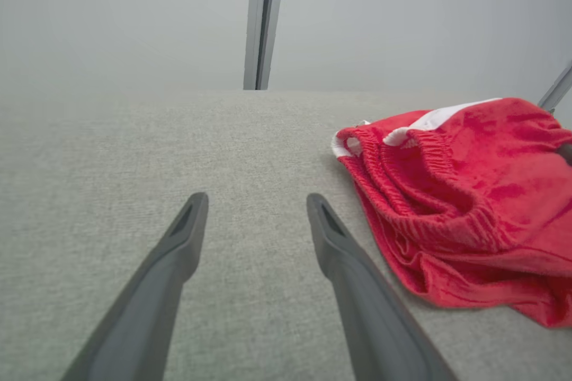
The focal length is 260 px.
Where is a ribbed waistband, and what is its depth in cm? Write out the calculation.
Position in the image: (436, 174)
Opposite edges: (385, 218), (453, 169)
Apparent size = √((453 - 385)² + (218 - 169)²) = 84 px
True size ≈ 5.2 cm
Depth = focal length · true size / apparent size = 260 · 5.2 / 84 = 16.1 cm
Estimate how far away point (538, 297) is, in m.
0.134
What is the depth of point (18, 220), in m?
0.138
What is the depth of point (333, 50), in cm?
61.3
